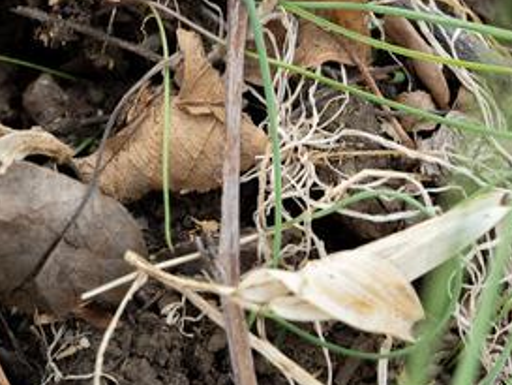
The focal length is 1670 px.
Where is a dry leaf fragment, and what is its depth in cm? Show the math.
Position in the image: (374, 273)
Edges: (246, 307), (509, 209)
Size in the image = √((509 − 246)² + (307 − 209)²) = 281 px
Physical size ≈ 4.8 cm
Depth = focal length × physical size / size in the image = 1670 × 4.8 / 281 = 28.5 cm
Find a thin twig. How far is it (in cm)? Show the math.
Position in the image: (85, 30)
Edges: (12, 8), (158, 57)
Size in the image = √((158 − 12)² + (57 − 8)²) = 154 px
Physical size ≈ 3.0 cm
Depth = focal length × physical size / size in the image = 1670 × 3.0 / 154 = 32.5 cm
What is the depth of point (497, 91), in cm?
33.7
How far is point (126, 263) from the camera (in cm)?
30.5
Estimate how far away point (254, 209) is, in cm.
31.6
